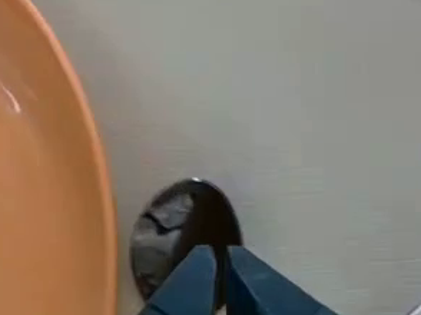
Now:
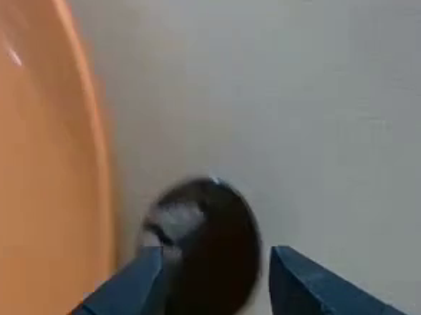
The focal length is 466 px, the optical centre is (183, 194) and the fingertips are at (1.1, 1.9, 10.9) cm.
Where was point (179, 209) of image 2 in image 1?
[172, 204]
